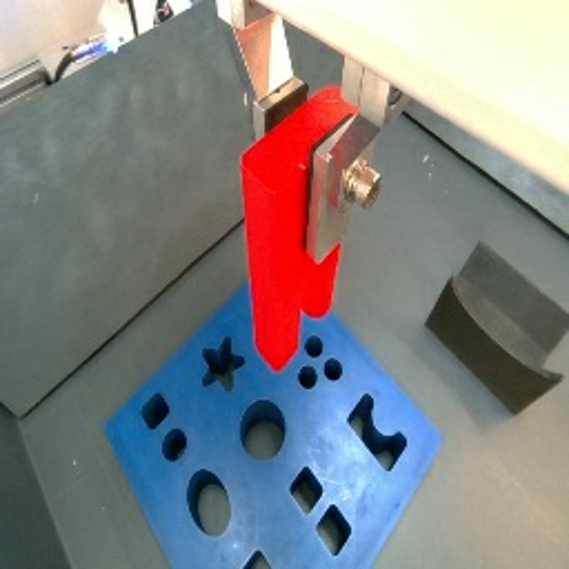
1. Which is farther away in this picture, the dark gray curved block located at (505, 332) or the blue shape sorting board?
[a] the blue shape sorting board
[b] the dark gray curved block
b
